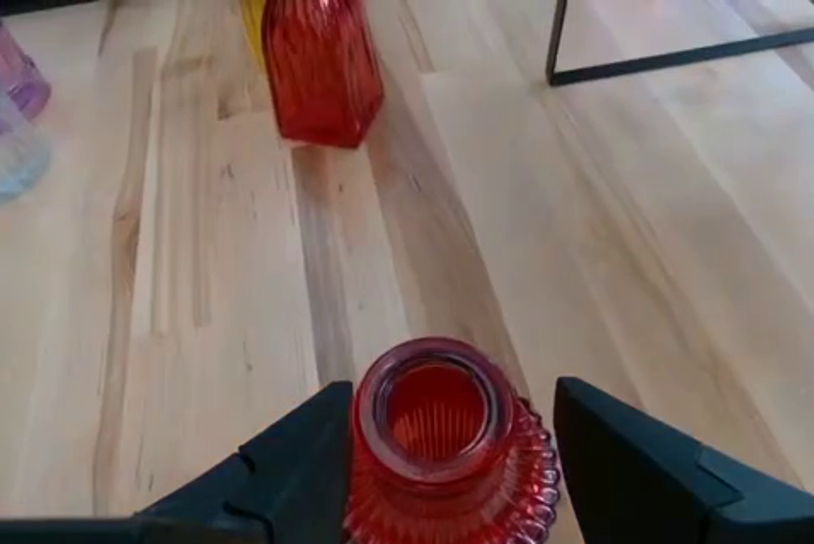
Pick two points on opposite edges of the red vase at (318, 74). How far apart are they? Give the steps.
Real span ≈ 6.4 cm
Opposite edges: (268, 74), (378, 74)
Span in the image = 378 - 268 = 110 px
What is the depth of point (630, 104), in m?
0.332
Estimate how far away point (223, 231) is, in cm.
29.8
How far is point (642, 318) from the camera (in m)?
0.252
